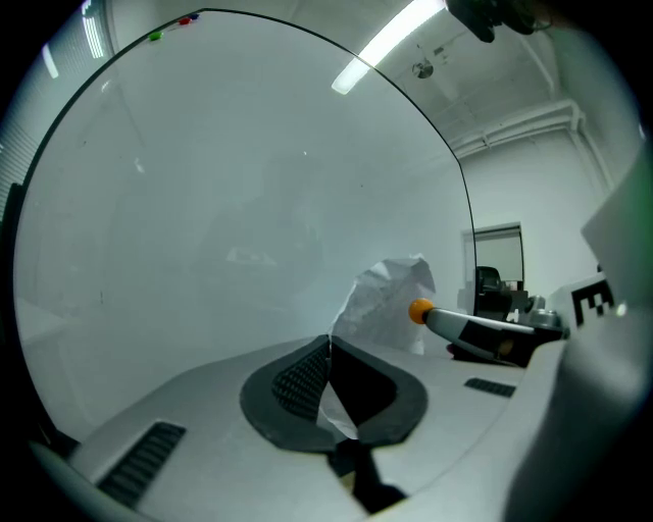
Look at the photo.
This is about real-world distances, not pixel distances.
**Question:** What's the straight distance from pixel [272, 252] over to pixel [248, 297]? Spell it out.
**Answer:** Four centimetres

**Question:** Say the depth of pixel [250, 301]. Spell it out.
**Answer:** Eleven centimetres

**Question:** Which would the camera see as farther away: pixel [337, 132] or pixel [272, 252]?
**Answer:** Pixel [337, 132]

